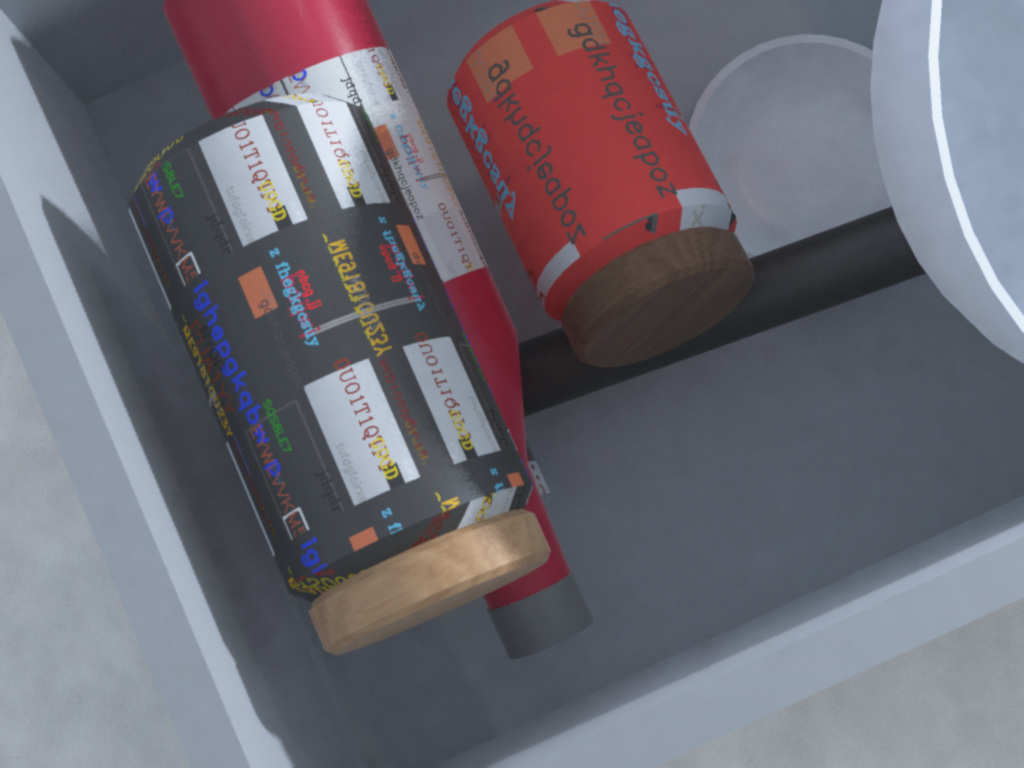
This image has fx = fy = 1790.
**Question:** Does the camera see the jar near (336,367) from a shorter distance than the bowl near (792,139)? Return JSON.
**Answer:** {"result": true}

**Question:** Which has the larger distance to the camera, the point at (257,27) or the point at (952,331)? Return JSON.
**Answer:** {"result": "point at (952,331)"}

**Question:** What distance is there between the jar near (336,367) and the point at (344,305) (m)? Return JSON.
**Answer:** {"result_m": 0.017}

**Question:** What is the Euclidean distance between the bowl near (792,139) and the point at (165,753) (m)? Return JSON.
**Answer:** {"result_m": 0.317}

